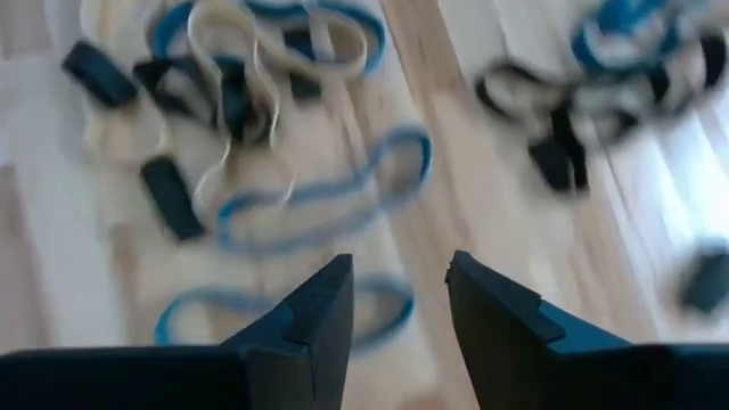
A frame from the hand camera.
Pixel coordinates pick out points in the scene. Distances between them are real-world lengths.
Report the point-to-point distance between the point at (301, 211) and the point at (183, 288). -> Approximately 0.089m
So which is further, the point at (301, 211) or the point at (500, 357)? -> The point at (301, 211)
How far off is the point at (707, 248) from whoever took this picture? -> Approximately 0.282m
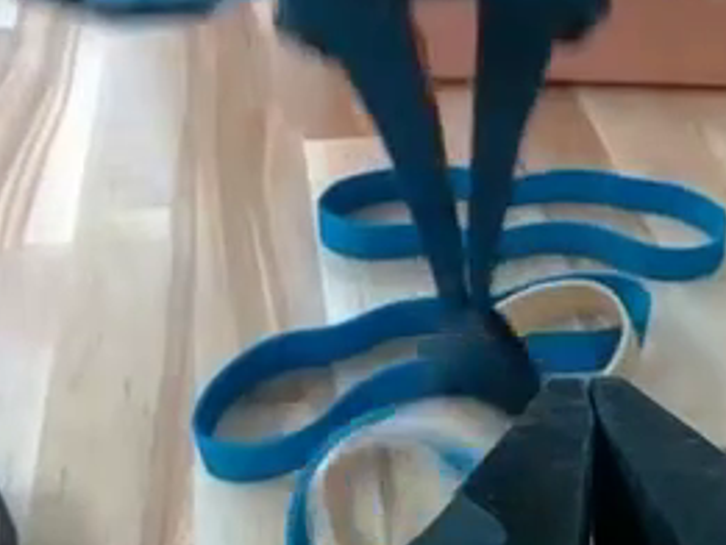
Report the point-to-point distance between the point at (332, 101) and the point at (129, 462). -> Approximately 0.204m
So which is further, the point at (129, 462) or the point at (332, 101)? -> The point at (332, 101)
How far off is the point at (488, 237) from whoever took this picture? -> Approximately 0.209m
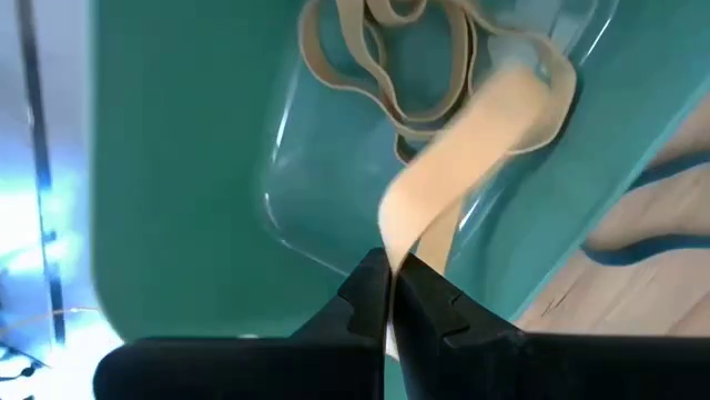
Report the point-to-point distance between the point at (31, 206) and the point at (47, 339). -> Approximately 0.983m
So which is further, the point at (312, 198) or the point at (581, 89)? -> The point at (312, 198)
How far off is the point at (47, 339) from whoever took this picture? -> Approximately 2.154m
